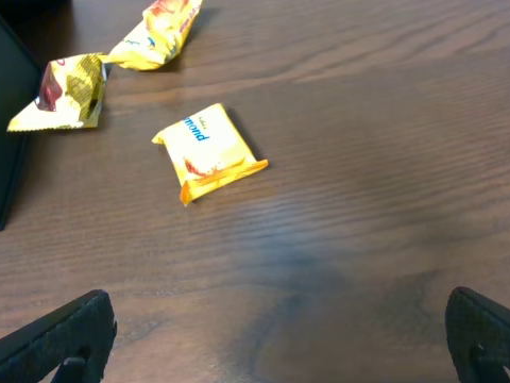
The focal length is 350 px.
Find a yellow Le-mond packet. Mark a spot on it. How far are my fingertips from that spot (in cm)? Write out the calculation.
Where the fingertips would meet: pixel (273, 316), depth ≈ 9.5 cm
Yellow Le-mond packet: pixel (209, 153), depth ≈ 22.9 cm
Forward = object depth - fingertip depth = 22.9 - 9.5 = 13.4 cm
Right of the fingertips ≈ -4.2 cm
Down from the fingertips ≈ -5.9 cm
Total distance = sqrt(forward^2 + right^2 + down^2) = sqrt(13.4^2 + (-4.2)^2 + (-5.9)^2) = 15.2 cm
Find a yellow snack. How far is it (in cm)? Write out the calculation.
Position in the image: (151, 46)
Edge pixels: (142, 21), (177, 53)
Apparent span = sqrt((177 - 142)^2 + (53 - 21)^2) = 47 px
Real span ≈ 4.1 cm
Distance from the camera = focal length * real span / apparent span = 350 * 4.1 / 47 = 30.5 cm
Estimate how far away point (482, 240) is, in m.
0.20
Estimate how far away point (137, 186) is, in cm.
25.0
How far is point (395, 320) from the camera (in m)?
0.18
